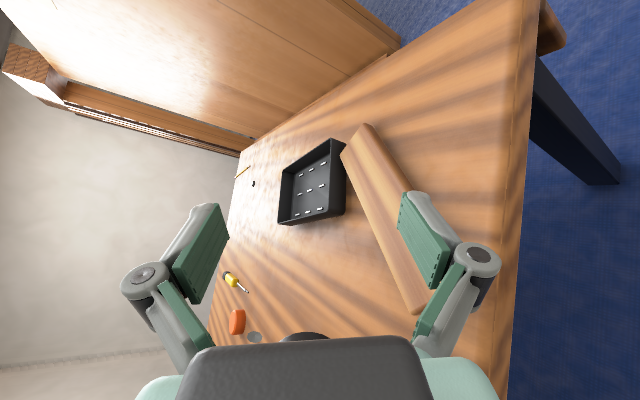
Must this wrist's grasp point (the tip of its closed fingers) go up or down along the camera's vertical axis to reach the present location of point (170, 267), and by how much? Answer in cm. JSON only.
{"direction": "down", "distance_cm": 1.9}

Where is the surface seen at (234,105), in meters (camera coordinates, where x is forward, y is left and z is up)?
(2.305, 0.807, 0.892)

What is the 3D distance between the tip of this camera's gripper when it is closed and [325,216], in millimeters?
281

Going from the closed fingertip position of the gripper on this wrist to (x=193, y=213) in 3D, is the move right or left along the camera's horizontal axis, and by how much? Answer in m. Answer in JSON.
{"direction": "left", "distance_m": 0.058}

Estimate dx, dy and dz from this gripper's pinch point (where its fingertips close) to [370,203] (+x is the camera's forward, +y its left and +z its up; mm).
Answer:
(185, -71, 3)

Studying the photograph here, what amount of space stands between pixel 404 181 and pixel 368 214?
6.3 cm

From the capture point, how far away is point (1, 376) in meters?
2.446

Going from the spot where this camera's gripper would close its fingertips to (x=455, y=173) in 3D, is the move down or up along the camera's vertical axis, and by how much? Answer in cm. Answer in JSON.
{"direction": "up", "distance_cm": 3.6}

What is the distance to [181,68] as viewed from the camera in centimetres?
180.6

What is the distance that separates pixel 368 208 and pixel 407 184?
0.198ft

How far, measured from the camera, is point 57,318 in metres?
2.758

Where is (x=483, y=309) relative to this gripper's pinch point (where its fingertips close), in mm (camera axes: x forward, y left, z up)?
(76, -146, -87)

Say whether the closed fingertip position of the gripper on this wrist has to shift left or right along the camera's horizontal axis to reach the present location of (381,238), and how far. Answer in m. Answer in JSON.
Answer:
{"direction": "right", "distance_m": 0.078}

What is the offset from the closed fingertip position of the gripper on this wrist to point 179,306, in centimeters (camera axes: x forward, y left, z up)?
(-5.8, 4.1, -2.6)

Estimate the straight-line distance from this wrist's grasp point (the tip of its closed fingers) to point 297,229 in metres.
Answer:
0.400

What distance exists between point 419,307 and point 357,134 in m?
0.249

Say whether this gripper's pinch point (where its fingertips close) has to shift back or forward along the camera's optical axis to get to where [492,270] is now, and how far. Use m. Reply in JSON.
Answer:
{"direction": "back", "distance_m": 0.052}

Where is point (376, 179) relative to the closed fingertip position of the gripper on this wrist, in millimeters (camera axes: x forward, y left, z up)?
(184, -78, 35)

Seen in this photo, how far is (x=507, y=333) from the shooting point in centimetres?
21.8

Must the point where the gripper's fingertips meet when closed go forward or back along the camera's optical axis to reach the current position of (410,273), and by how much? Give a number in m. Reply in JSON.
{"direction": "forward", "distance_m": 0.116}
